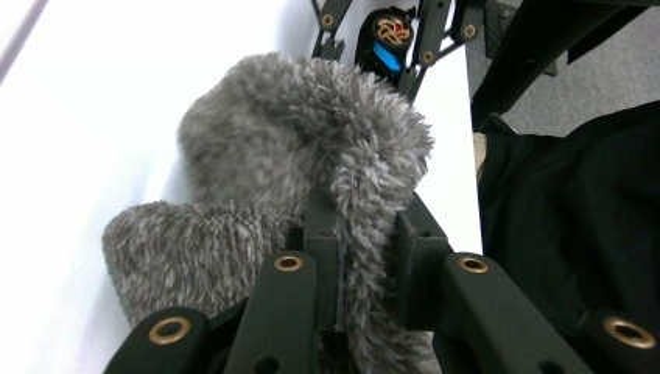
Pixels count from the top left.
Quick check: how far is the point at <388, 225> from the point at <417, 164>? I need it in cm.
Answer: approximately 1.9 centimeters
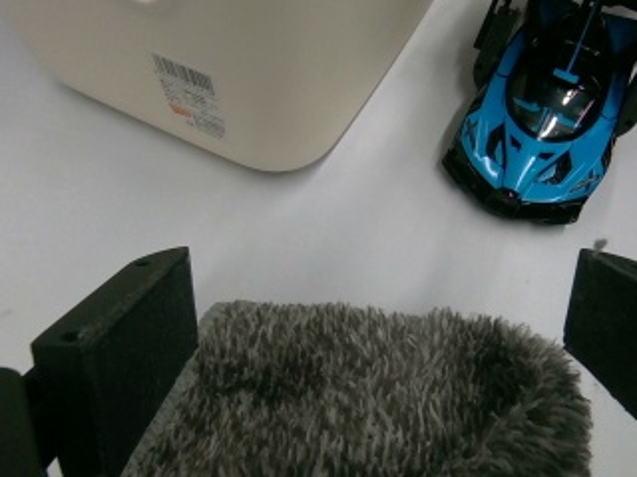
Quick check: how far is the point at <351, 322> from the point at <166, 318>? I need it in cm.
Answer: approximately 7.0 centimeters
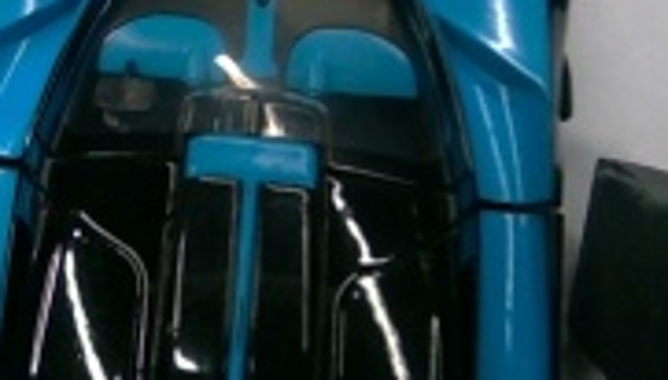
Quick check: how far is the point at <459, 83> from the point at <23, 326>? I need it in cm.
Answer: approximately 4.5 centimeters
